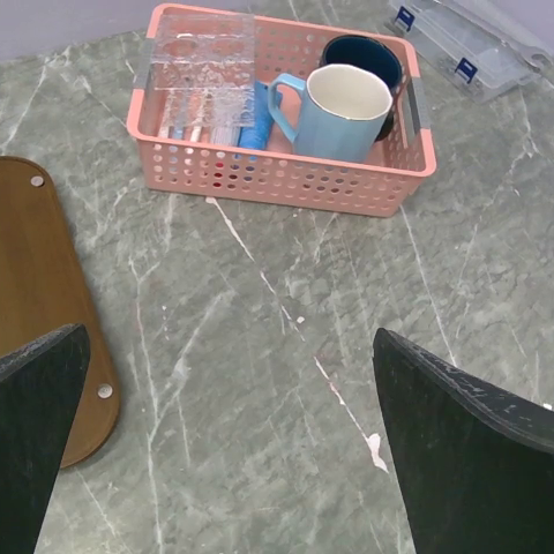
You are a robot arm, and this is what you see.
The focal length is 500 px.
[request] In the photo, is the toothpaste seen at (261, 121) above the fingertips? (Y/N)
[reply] Y.
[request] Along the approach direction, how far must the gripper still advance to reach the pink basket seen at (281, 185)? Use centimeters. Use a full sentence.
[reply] The remaining forward travel before the fingers are even with the pink basket seen at (281, 185) is 31.2 cm.
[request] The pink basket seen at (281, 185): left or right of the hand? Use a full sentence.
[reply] Compared with the jaws, the pink basket seen at (281, 185) is off to the right.
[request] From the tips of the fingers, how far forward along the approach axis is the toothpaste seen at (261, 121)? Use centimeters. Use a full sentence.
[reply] In the pointing direction, the distance still to close between the jaws and the toothpaste seen at (261, 121) is 40.6 cm.
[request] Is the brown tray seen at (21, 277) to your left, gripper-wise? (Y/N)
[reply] Y.
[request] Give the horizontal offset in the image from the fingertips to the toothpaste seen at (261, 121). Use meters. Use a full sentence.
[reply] Centering the tool tip on the toothpaste seen at (261, 121) calls for a sideways translation of 0.016 m right.
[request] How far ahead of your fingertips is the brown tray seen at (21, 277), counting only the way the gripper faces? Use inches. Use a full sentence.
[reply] The forward distance from the fingertips along the gripper's pointing direction to the brown tray seen at (21, 277) is 7.5 in.
